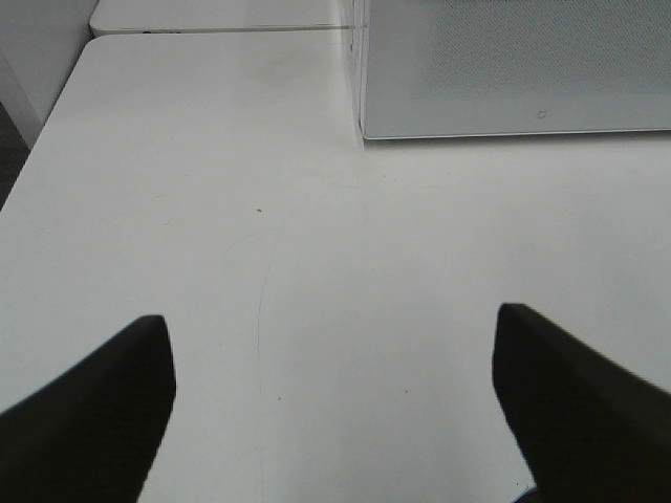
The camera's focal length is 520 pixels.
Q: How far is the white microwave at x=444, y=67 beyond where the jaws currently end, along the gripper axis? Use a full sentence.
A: The forward distance from the fingertips along the gripper's pointing direction to the white microwave at x=444, y=67 is 385 mm.
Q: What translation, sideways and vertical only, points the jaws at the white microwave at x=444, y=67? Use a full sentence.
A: Centering the claw on the white microwave at x=444, y=67 means moving it 105 mm right and 42 mm up.
